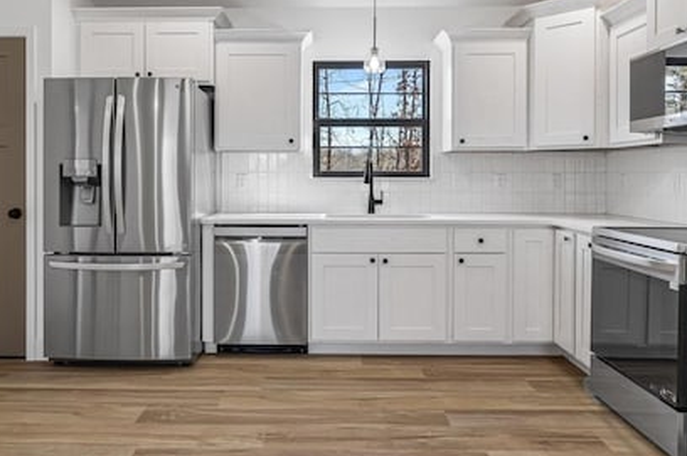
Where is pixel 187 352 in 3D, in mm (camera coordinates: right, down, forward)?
(-945, 749, 3869)

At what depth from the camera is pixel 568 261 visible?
3.95 m

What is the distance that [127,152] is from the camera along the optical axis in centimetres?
373

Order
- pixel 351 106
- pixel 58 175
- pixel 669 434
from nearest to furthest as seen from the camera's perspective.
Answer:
pixel 669 434
pixel 58 175
pixel 351 106

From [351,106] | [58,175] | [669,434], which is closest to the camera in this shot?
[669,434]

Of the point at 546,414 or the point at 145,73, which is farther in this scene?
the point at 145,73

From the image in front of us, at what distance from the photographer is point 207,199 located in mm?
4295

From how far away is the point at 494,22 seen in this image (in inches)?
188

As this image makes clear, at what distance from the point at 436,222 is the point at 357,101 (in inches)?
49.0

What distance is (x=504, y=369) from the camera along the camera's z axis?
4023mm

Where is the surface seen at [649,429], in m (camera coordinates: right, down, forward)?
(1.30, 0.86, 2.92)

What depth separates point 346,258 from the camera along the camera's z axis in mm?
4143

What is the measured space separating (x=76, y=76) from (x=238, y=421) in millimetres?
2599

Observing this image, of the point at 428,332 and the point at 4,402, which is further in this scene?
the point at 428,332

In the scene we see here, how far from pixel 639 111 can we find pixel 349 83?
207 cm

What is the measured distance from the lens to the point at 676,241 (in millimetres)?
2767

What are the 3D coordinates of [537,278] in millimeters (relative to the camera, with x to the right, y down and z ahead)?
(1222, 311, 4192)

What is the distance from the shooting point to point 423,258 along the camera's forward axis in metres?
4.16

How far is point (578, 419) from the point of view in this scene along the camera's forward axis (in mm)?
3197

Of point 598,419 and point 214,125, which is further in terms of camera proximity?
point 214,125

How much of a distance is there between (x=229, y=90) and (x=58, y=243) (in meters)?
1.50

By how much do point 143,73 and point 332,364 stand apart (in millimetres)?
2296

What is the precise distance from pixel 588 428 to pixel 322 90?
2.89 m
